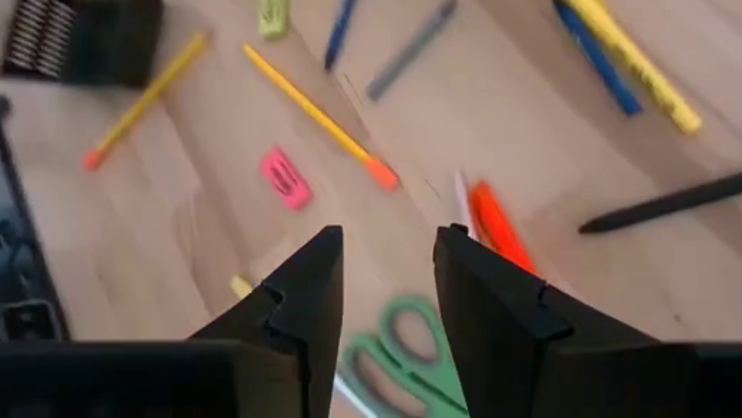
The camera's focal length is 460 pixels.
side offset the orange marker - right: 8 cm
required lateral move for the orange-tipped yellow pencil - left
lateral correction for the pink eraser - left
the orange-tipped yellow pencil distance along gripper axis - 23 cm
